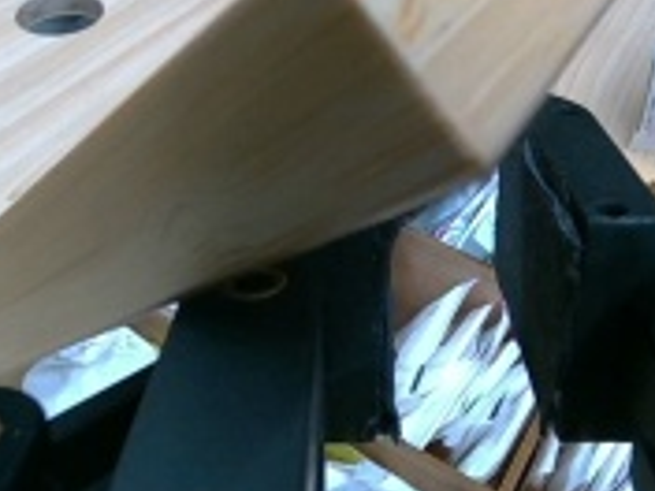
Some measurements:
Input: Estimate how far from the lens the spot at (552, 265) is.
Output: approx. 8.4cm
Input: For the log: distance between the spot at (552, 291) and the spot at (545, 228)?
Output: approx. 0.7cm
Input: How distant is the spot at (452, 414) from the spot at (634, 303)?
Output: approx. 15.6cm
Input: The spot at (552, 291) further away than the spot at (426, 318)? Reply YES or NO.
Output: NO
Input: in the picture how much farther away the spot at (452, 414) is than the spot at (634, 303)
Output: approx. 15.0cm
Input: What's the distance from my viewpoint to the spot at (545, 228)?
Output: approx. 8.6cm
